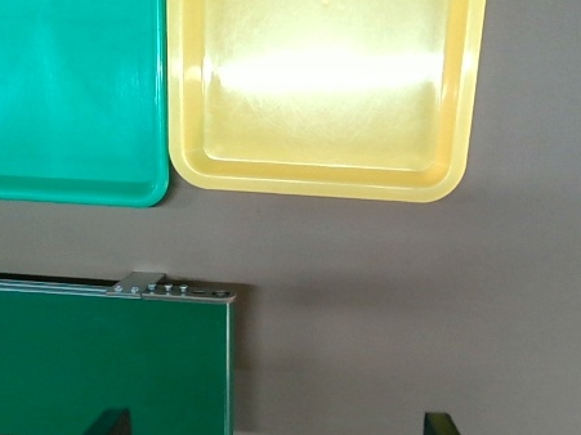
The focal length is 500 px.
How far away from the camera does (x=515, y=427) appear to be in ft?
1.629

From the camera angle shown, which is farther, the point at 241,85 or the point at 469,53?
the point at 241,85

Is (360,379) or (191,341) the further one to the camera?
(360,379)

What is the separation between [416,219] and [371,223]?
43 mm

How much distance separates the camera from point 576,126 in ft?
1.441

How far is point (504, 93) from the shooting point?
17.37 inches

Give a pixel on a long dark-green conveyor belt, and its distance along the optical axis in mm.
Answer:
(54, 363), 463 mm

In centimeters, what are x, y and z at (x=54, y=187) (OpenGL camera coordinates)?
(-22.6, 2.8, -49.0)

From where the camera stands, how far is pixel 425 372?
0.497 m

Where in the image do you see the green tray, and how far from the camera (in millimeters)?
(27, 59), 484 millimeters

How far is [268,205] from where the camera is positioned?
484 millimetres

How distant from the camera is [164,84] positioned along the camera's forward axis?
45.4 centimetres

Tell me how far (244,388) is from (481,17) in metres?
0.419

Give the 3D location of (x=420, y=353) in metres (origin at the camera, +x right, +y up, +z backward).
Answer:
(0.132, -0.138, -0.494)

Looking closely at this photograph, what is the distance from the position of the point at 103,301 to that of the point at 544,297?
0.414 metres

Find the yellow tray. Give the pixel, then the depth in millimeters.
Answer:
[325,59], 453 millimeters

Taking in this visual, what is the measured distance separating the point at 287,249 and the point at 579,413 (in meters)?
0.345

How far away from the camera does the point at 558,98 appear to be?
1.433 feet

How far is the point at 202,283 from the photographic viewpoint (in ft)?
1.663

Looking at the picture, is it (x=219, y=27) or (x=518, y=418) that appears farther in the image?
(x=518, y=418)
